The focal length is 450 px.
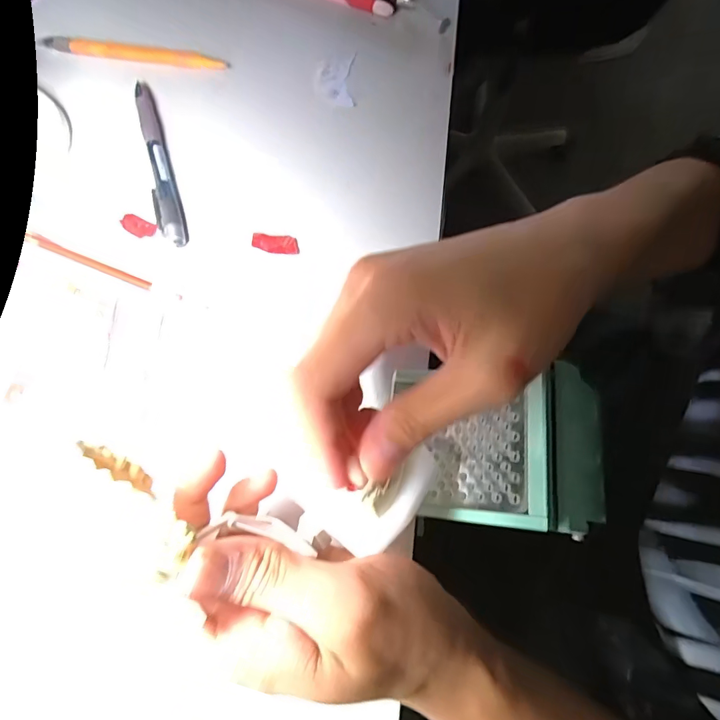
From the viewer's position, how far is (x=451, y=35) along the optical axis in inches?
13.28

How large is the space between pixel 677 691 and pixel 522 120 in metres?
1.286

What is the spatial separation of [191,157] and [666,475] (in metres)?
0.404

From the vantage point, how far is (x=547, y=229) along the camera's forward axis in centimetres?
17.2

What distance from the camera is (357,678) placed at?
0.484 feet

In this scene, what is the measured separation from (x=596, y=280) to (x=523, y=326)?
0.037 m

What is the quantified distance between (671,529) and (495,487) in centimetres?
19.0

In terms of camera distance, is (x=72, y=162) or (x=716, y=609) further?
(x=72, y=162)

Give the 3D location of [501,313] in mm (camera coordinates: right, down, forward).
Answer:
(50, -16, 159)

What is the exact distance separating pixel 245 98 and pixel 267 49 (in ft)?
0.137

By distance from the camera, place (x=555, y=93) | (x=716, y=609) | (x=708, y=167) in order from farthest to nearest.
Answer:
(x=555, y=93)
(x=716, y=609)
(x=708, y=167)

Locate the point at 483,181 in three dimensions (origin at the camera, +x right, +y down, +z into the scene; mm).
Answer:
(353, -511, 1296)

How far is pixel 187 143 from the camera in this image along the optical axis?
31.4cm

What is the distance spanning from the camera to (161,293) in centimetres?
27.8

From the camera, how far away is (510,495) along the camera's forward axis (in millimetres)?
194

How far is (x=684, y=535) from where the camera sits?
0.296 metres

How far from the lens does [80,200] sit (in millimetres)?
302

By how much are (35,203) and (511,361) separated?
0.319 meters

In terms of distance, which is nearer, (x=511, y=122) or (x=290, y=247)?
(x=290, y=247)

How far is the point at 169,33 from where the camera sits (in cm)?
33.5

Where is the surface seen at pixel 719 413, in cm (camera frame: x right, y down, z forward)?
(25.8, 3.8, 32.6)

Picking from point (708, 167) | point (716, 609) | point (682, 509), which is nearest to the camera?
point (708, 167)

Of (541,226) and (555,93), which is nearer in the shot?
(541,226)
